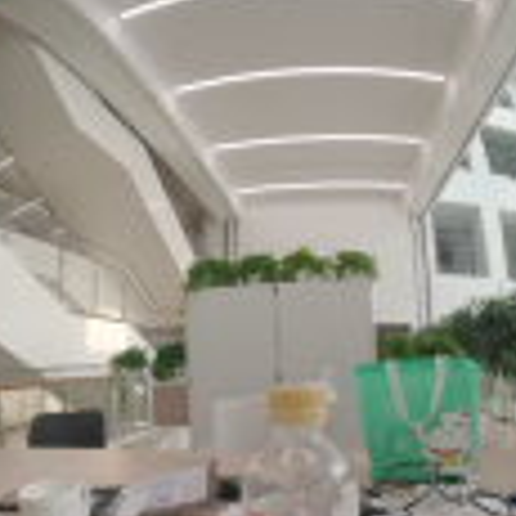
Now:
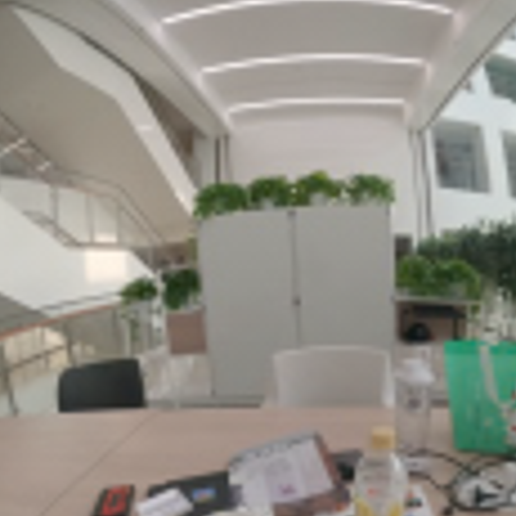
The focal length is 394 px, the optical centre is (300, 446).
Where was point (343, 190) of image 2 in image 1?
[327, 267]
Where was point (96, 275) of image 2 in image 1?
[96, 345]
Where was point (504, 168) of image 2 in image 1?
[503, 249]
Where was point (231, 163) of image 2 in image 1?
[238, 248]
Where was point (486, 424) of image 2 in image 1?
[400, 447]
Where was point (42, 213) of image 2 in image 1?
[50, 275]
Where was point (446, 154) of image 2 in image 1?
[448, 241]
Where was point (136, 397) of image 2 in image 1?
[97, 442]
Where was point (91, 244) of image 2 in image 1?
[95, 314]
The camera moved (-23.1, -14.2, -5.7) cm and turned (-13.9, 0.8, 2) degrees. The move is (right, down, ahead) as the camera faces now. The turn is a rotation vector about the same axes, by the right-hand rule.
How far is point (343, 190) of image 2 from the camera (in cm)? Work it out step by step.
In image 1: (327, 267)
Lens distortion: too large to triangulate
Estimated depth ≈ 277.6 cm
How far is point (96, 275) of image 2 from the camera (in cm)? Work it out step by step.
In image 1: (96, 345)
Lens distortion: too large to triangulate
Estimated depth ≈ 448.3 cm
